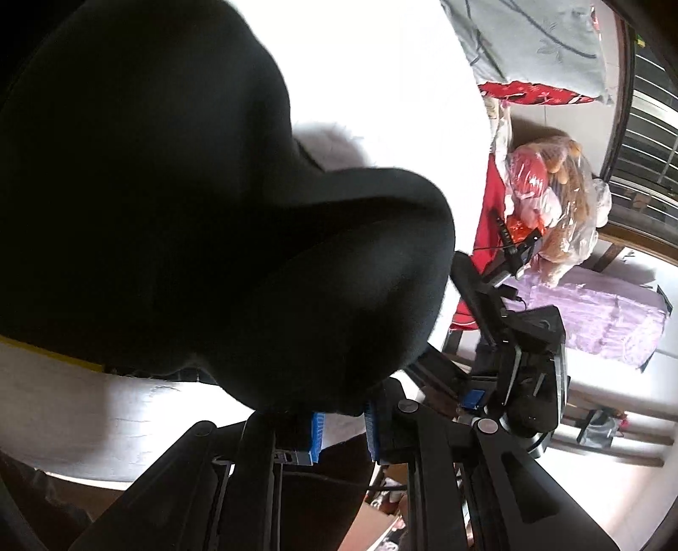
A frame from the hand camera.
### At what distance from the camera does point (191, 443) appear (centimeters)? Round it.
5

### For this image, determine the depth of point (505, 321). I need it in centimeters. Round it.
15

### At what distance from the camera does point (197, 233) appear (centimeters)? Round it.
7

